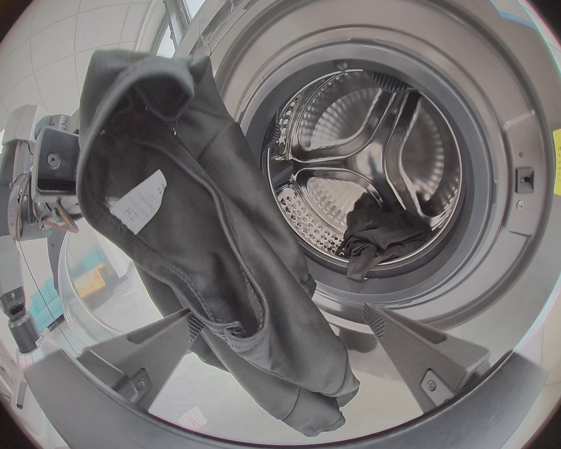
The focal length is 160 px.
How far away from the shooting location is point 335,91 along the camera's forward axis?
13.53 inches

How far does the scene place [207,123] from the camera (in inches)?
3.45

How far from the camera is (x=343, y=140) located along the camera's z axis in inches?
14.82

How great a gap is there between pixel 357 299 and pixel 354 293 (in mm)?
10

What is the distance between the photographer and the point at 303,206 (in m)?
0.527

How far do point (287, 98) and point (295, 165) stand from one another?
1.112 ft

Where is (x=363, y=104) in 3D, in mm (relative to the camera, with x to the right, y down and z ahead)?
(200, -291, 316)

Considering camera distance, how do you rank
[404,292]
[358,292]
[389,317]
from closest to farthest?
[389,317]
[404,292]
[358,292]

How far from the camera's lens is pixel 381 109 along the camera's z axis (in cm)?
28.9

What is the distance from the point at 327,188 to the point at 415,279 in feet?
1.231

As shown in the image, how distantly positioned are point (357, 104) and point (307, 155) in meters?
0.204

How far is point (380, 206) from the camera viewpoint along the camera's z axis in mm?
397

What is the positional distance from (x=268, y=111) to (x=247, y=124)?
0.107 feet

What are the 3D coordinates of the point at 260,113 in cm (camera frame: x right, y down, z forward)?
(-2.5, -13.7, 17.7)

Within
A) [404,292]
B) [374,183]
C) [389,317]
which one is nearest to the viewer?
[389,317]

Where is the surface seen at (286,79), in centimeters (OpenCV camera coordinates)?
(0.6, -14.7, 13.2)

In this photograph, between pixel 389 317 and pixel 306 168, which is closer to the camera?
pixel 389 317

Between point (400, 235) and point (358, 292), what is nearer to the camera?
point (358, 292)

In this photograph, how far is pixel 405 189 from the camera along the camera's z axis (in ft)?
1.096

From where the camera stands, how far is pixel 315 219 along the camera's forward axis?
1.722 ft

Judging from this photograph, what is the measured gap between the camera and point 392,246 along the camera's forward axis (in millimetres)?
265

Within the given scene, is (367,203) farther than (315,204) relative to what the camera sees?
No

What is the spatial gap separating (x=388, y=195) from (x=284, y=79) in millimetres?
365
